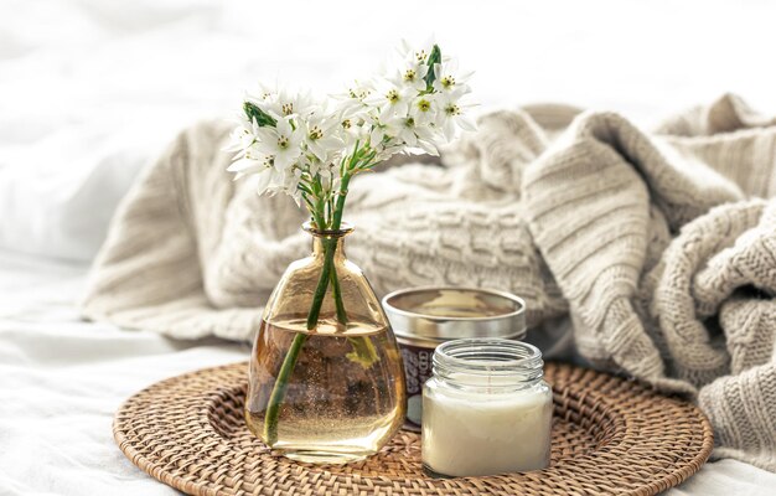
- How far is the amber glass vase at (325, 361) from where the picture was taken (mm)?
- 822 millimetres
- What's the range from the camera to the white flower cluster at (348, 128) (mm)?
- 810 millimetres
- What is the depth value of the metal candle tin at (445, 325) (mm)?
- 888 millimetres
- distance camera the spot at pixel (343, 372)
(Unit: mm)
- 824 millimetres
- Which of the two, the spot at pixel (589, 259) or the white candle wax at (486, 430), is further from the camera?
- the spot at pixel (589, 259)
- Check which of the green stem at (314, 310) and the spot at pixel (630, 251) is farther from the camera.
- the spot at pixel (630, 251)
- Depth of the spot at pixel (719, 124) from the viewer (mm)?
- 1155 millimetres
